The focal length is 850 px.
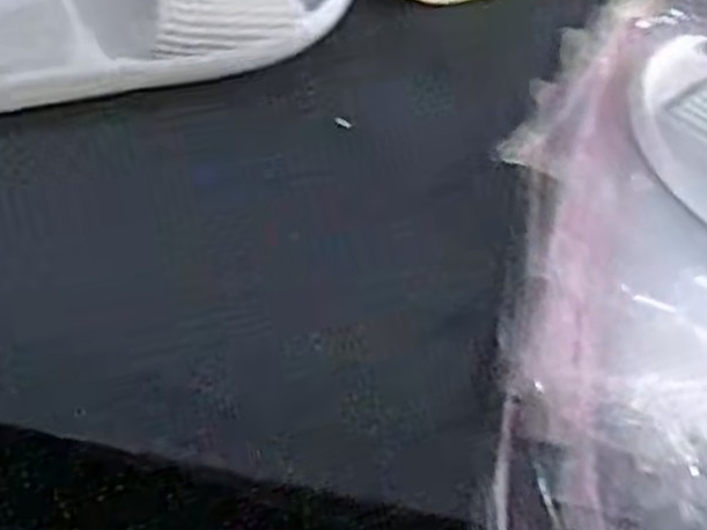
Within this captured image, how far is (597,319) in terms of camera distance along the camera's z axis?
15.98 inches

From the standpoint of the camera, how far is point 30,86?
540 mm

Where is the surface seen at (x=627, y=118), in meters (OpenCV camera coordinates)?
(0.164, -0.087, 0.490)

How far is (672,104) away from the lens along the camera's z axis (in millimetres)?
471

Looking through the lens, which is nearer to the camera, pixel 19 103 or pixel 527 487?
pixel 527 487

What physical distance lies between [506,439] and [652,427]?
69 millimetres

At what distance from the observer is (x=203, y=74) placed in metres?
0.553

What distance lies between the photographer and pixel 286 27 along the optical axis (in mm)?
540

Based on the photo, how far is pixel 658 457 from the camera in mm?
381

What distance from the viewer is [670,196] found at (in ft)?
1.512

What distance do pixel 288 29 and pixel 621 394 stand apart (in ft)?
1.004

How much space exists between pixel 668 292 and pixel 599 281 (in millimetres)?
36

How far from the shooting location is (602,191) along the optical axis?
469mm

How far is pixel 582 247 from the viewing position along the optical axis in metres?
0.439

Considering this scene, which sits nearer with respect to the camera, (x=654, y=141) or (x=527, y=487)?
(x=527, y=487)

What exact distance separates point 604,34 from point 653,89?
0.227 feet

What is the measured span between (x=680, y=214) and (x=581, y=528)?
0.184 meters

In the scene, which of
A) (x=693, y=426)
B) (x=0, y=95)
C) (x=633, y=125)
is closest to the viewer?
(x=693, y=426)

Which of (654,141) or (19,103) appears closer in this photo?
(654,141)

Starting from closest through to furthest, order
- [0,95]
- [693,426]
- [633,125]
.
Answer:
[693,426], [633,125], [0,95]

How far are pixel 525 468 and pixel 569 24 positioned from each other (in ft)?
0.988

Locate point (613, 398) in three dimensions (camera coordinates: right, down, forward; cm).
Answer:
(12.3, 6.3, 38.8)

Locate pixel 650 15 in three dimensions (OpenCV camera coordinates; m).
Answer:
(0.194, -0.162, 0.534)
